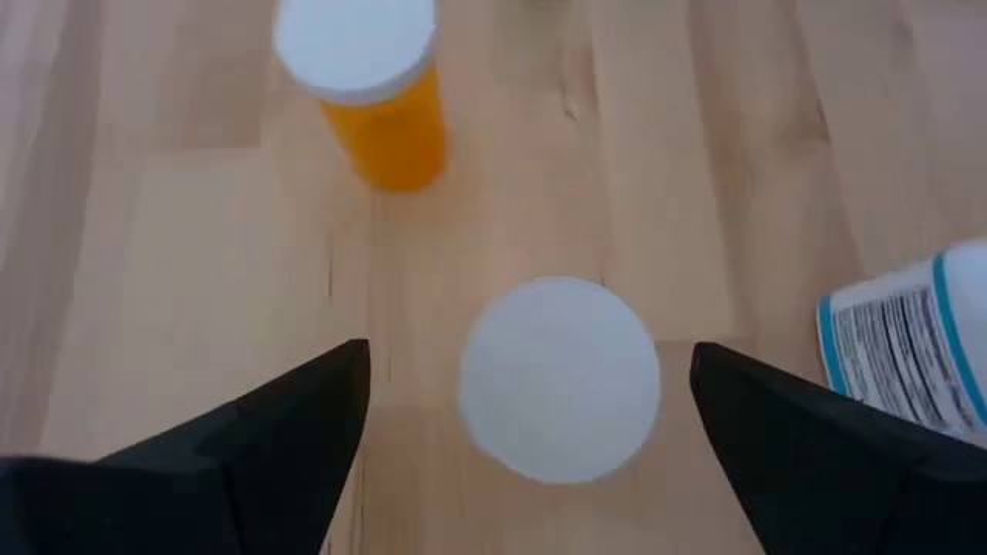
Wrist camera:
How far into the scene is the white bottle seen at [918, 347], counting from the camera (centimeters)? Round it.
About 14 cm.
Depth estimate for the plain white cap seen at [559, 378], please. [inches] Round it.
About 4 in.
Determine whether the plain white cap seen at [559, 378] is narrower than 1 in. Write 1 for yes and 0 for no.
0
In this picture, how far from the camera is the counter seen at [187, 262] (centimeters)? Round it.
About 19 cm.
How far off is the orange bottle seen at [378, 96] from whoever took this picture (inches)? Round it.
About 5 in.
